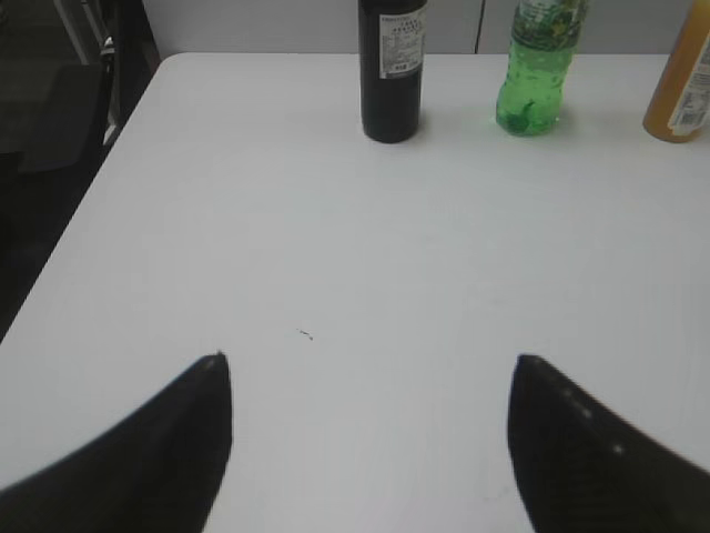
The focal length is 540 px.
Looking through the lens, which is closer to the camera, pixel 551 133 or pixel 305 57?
pixel 551 133

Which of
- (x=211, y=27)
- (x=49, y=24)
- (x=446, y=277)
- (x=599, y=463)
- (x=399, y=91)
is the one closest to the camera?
(x=599, y=463)

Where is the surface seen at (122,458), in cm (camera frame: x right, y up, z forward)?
(-3.4, -3.0, 7.9)

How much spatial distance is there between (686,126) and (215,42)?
1.682ft

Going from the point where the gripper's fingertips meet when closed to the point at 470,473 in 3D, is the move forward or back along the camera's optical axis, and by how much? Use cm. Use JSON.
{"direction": "forward", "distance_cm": 20.9}

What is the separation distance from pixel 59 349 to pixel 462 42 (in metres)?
0.524

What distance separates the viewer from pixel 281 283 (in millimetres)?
428

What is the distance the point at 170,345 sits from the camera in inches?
15.38

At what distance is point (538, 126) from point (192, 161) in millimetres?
339

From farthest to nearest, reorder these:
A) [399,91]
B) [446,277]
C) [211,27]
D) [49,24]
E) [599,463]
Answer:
[49,24], [211,27], [399,91], [446,277], [599,463]

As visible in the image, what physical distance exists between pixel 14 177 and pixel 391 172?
0.463 metres

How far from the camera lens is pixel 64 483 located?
0.237 ft

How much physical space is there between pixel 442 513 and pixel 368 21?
0.377 meters

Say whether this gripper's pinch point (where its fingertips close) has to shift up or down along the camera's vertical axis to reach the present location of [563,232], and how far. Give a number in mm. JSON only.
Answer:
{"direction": "up", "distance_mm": 47}

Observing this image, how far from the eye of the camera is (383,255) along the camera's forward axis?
44.7 centimetres

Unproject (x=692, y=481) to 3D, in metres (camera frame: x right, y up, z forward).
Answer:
(0.044, -0.030, 0.072)

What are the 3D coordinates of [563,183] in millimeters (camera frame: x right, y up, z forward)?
(187, 61, 501)

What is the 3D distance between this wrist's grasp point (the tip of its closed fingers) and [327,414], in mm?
249

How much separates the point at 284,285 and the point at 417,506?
0.613ft

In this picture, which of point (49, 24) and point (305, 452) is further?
point (49, 24)

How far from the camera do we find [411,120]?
1.752 ft

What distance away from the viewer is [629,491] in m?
0.070

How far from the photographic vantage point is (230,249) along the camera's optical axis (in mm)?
452

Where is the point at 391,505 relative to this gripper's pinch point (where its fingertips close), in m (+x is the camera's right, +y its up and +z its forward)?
(0.017, -0.116, 0.198)

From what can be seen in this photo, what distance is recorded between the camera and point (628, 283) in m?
0.421

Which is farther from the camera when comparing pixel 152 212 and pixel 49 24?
pixel 49 24

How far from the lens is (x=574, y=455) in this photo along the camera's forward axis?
0.087 meters
